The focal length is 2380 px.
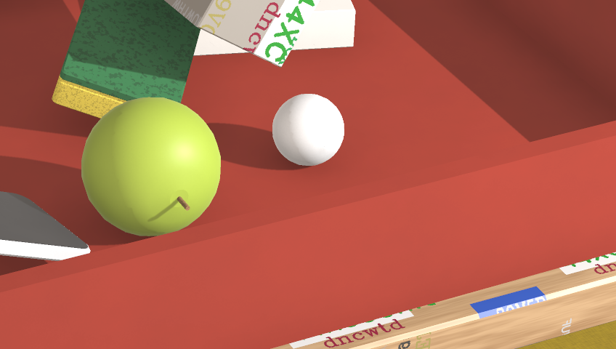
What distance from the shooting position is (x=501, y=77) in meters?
1.416

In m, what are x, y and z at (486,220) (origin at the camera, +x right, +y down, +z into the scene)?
(0.090, 0.023, 1.209)

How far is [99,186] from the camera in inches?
48.05

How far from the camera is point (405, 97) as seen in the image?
1.391m

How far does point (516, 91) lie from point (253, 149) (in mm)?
171

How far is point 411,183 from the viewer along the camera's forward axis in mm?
1176

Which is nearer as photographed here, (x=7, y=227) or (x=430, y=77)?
(x=7, y=227)

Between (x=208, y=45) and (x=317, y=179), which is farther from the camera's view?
(x=208, y=45)

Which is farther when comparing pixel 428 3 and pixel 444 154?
pixel 428 3

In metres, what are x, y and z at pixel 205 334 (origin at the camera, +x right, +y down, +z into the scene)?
(-0.049, 0.077, 1.155)

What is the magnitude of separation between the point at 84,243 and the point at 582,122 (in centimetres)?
32.3

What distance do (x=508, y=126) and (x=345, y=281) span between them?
22.5 centimetres

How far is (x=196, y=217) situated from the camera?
4.072 ft

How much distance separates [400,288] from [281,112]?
15.1 cm

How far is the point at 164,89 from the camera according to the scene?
1.320 metres

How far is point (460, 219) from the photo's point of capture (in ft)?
3.936

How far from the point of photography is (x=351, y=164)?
132.5 centimetres
